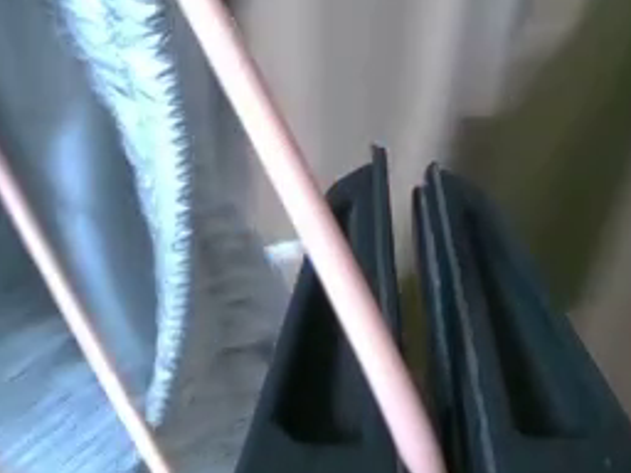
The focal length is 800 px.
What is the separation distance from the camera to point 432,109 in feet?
2.790

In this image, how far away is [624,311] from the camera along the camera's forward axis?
836 mm

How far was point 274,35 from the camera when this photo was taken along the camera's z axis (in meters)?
0.830

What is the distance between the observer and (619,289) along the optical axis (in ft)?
2.677
